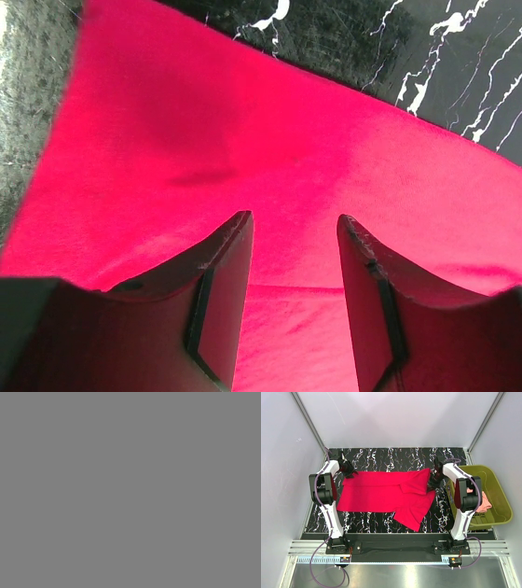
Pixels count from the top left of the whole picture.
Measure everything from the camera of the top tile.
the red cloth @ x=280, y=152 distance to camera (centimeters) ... 16.1
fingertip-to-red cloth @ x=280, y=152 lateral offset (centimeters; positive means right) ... -0.7
